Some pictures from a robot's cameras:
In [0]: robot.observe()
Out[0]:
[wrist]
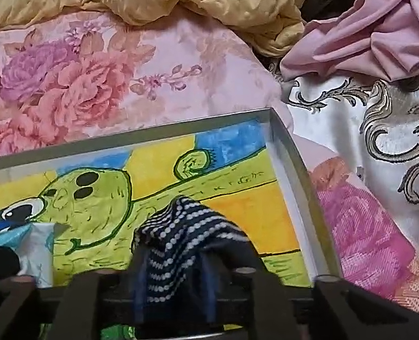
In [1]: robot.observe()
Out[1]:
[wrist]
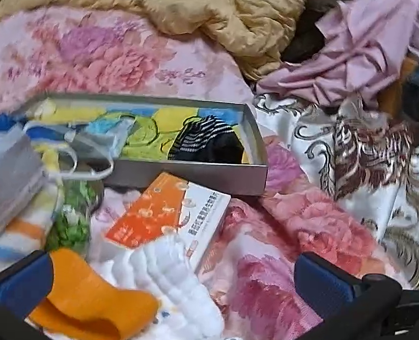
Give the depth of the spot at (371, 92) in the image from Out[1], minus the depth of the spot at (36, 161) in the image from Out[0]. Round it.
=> 8 inches
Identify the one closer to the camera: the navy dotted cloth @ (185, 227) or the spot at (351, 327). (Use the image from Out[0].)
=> the spot at (351, 327)
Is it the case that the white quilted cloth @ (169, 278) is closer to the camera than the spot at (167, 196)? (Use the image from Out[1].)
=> yep
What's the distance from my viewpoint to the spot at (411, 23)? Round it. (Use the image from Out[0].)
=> 13 inches
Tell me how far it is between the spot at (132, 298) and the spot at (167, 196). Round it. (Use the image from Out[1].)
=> 6 inches
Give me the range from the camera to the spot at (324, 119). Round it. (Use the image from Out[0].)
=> 15 inches
